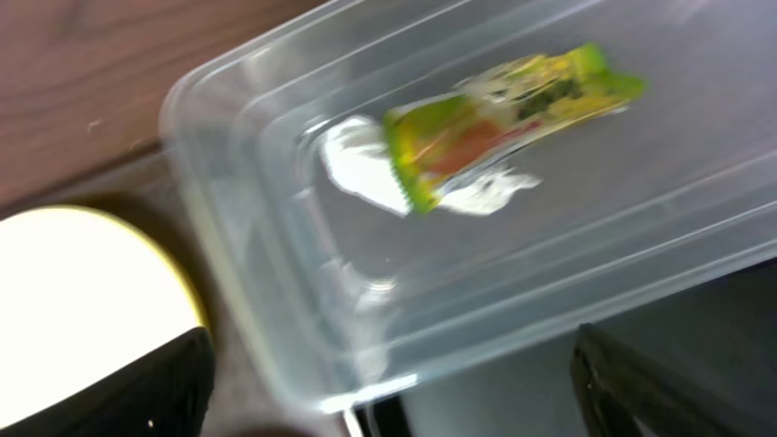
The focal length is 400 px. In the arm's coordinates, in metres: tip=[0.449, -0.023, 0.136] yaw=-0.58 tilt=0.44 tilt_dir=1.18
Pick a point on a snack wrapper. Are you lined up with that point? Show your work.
Snack wrapper: at (454, 132)
Where the gripper would land: (407, 276)
Offset right in the image ≈ 0.025 m
Offset up in the image ≈ 0.077 m
Image right, in the arm's axes = (cos(yaw), sin(yaw)) = (cos(-0.58), sin(-0.58)) = (0.836, -0.548)
Image up, in the arm's axes = (-sin(yaw), cos(yaw)) = (0.548, 0.836)
Move = offset right · image right + offset up · image up = 0.025 · (0.836, -0.548) + 0.077 · (0.548, 0.836) = (0.063, 0.051) m
New position = tip + move = (0.449, -0.023) + (0.063, 0.051) = (0.512, 0.028) m
Length of the move = √(0.063² + 0.051²) = 0.081 m
Lined up (within 0.02 m)? 0.081 ≥ 0.02, so no
